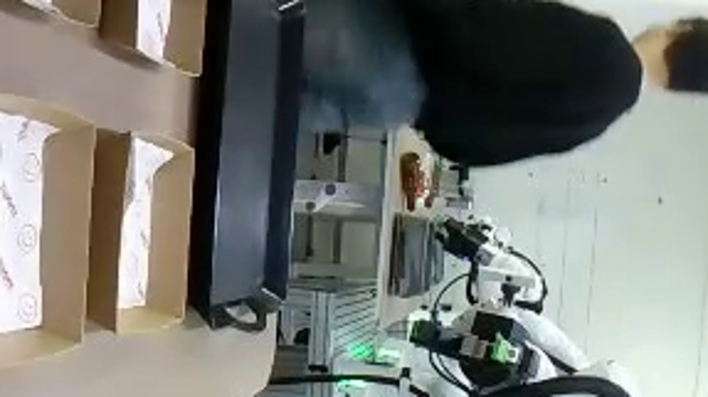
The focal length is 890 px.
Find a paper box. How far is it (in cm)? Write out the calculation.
Pixel: (159, 225)
Edge pixels: (134, 332), (146, 133)
Apparent size = √((146 - 134)² + (332 - 133)²) = 199 px
Real size ≈ 15.4 cm
Distance from the camera = focal length · real size / apparent size = 890 · 15.4 / 199 = 68.9 cm
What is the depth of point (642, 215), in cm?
474.6
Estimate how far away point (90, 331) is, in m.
0.637
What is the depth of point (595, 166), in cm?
473.8
